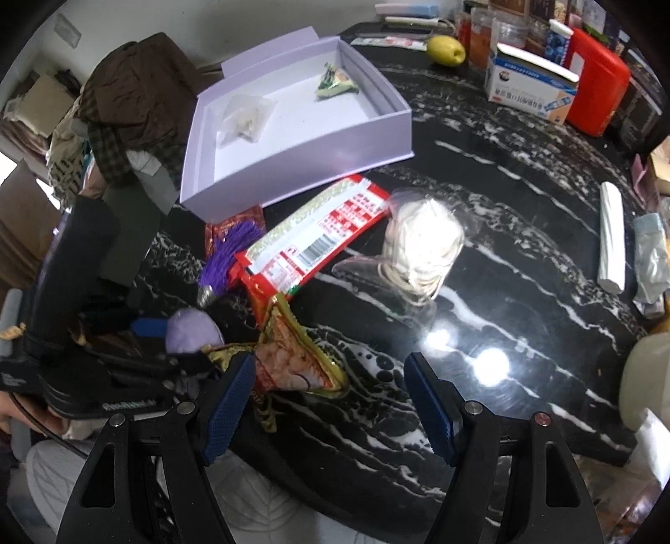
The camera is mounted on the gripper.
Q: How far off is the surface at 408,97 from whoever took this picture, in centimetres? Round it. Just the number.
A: 24
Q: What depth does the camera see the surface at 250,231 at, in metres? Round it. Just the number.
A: 0.22
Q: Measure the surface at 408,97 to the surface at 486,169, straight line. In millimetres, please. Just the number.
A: 136
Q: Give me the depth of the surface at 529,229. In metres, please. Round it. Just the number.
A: 0.17
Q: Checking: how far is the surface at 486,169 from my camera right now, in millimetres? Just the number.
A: 198
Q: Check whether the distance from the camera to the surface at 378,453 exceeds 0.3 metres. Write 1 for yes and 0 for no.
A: 0
